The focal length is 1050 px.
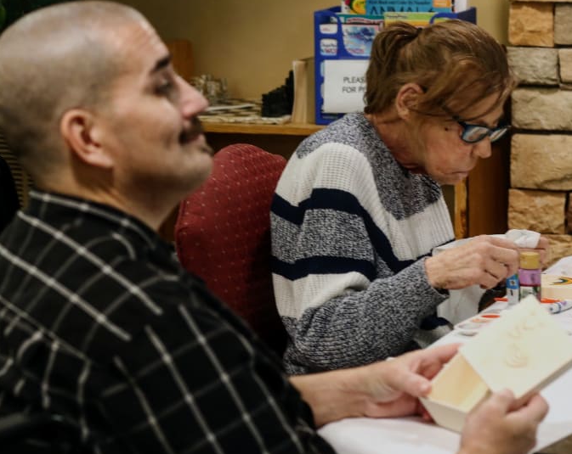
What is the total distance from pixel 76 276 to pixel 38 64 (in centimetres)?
24

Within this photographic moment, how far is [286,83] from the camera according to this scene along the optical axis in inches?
151

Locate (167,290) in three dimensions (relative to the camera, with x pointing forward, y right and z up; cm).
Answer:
(108, -12, -7)

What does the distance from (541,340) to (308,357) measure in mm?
655

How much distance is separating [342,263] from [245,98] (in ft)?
7.85

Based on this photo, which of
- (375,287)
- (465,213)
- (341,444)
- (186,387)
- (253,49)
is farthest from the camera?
(253,49)

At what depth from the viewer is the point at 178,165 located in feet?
3.94

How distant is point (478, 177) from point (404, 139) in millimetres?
1513

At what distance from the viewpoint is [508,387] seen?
4.12 feet

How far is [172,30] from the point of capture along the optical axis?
4225 millimetres

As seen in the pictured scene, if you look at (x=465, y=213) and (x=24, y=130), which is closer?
(x=24, y=130)

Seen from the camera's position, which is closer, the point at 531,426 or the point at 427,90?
the point at 531,426

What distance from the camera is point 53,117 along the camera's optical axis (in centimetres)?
115

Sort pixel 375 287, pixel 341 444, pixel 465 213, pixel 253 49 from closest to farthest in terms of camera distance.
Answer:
1. pixel 341 444
2. pixel 375 287
3. pixel 465 213
4. pixel 253 49

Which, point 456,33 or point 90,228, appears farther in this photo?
point 456,33

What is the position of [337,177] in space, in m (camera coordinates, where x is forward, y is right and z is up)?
(1.92, 0.09, 0.09)

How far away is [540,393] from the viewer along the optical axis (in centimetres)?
147

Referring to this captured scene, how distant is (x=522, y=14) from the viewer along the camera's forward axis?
339 cm

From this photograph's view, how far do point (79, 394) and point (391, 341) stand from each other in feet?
2.90

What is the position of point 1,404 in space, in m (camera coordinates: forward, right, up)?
(1.12, -0.30, -0.19)

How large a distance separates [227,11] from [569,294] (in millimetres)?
2502

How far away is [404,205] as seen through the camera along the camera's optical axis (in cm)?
208

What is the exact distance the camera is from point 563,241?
3521mm
